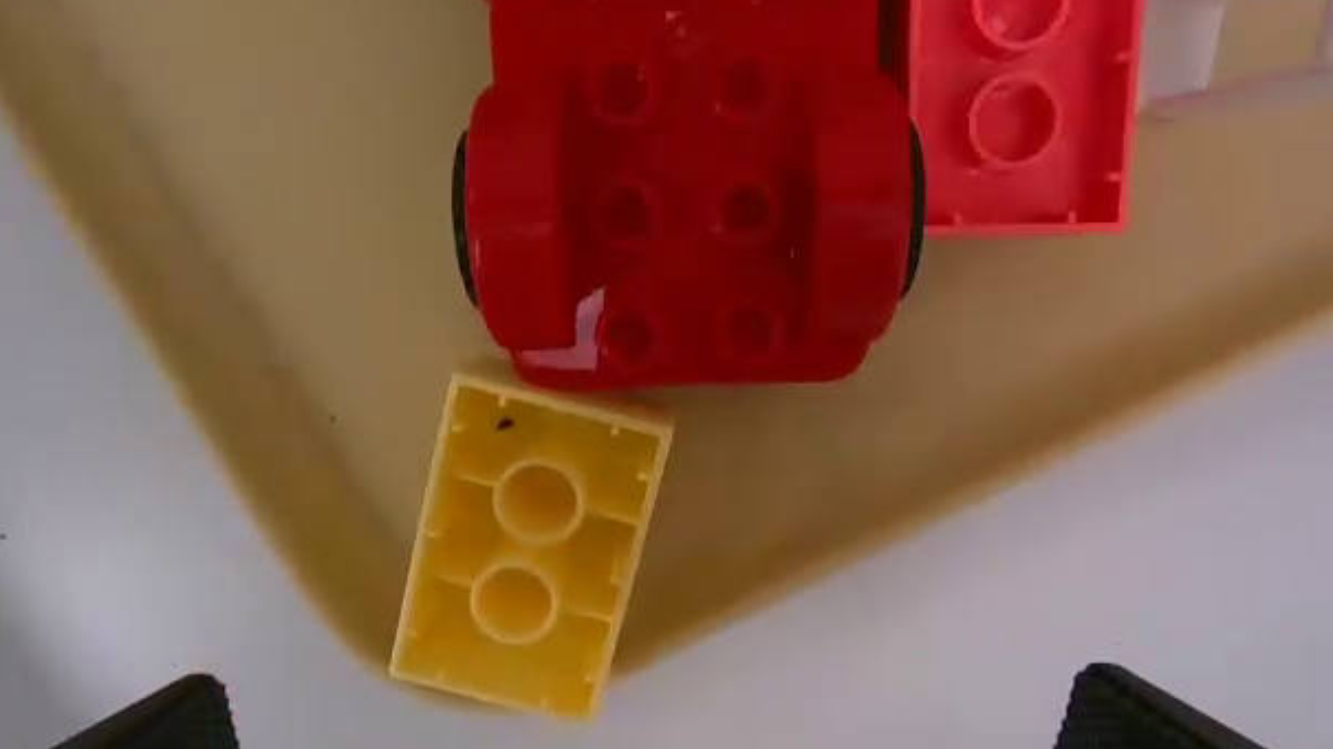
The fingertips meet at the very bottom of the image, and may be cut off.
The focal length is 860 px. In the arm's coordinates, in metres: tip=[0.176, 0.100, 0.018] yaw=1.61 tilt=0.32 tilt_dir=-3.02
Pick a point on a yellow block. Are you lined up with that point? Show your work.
Yellow block: at (518, 547)
Going straight down, the gripper lands at: (659, 562)
Offset right in the image: about -0.021 m
Offset up in the image: about 0.008 m
Image right, in the arm's axes = (cos(yaw), sin(yaw)) = (cos(1.61), sin(1.61)) = (-0.039, 0.999)
Image up, in the arm's axes = (-sin(yaw), cos(yaw)) = (-0.999, -0.039)
Move = offset right * image right + offset up * image up = -0.021 * (-0.039, 0.999) + 0.008 * (-0.999, -0.039) = (-0.007, -0.021) m
Target = tip + move = (0.176, 0.100) + (-0.007, -0.021) = (0.169, 0.079) m
Distance to move = sqrt((-0.007)^2 + (-0.021)^2) = 0.022 m
Lined up (within 0.02 m)? 0.022 >= 0.02, so no
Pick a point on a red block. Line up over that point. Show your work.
Red block: at (1021, 69)
Going straight down, the gripper lands at: (659, 562)
Offset right in the image: about 0.050 m
Offset up in the image: about 0.076 m
Image right, in the arm's axes = (cos(yaw), sin(yaw)) = (cos(1.61), sin(1.61)) = (-0.039, 0.999)
Image up, in the arm's axes = (-sin(yaw), cos(yaw)) = (-0.999, -0.039)
Move = offset right * image right + offset up * image up = 0.050 * (-0.039, 0.999) + 0.076 * (-0.999, -0.039) = (-0.078, 0.047) m
Target = tip + move = (0.176, 0.100) + (-0.078, 0.047) = (0.098, 0.147) m
Distance to move = sqrt((-0.078)^2 + 0.047^2) = 0.091 m
Lined up already (within 0.02 m)? 0.091 >= 0.02, so no
